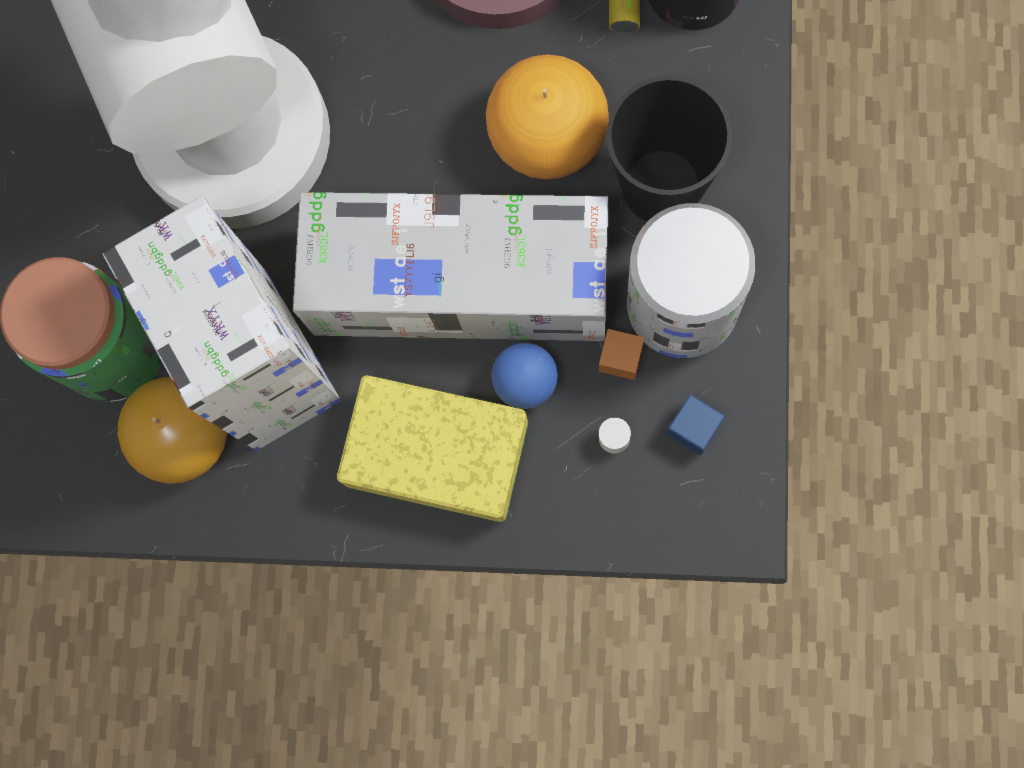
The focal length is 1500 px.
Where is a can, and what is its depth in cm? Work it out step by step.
Location: (688, 279)
Edge pixels: (630, 257), (743, 302)
Size in the image = √((743 − 630)² + (302 − 257)²) = 122 px
Actual size ≈ 7.2 cm
Depth = focal length × actual size ÷ size in the image = 1500 × 7.2 ÷ 122 = 88.5 cm
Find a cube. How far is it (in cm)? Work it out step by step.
Location: (695, 424)
Edge pixels: (683, 444), (707, 405)
Size in the image = √((707 − 683)² + (444 − 405)²) = 46 px
Actual size ≈ 2.9 cm
Depth = focal length × actual size ÷ size in the image = 1500 × 2.9 ÷ 46 = 94.6 cm
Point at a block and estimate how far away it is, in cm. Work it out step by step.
Location: (621, 354)
Edge pixels: (615, 375), (626, 333)
Size in the image = √((626 − 615)² + (375 − 333)²) = 43 px
Actual size ≈ 2.8 cm
Depth = focal length × actual size ÷ size in the image = 1500 × 2.8 ÷ 43 = 97.7 cm
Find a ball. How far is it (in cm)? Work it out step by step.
Location: (524, 375)
Edge pixels: (491, 376), (556, 376)
Size in the image = 556 − 491 = 65 px
Actual size ≈ 4.2 cm
Depth = focal length × actual size ÷ size in the image = 1500 × 4.2 ÷ 65 = 96.9 cm
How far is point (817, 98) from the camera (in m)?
1.884
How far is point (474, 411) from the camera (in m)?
0.949
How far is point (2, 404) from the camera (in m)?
1.009
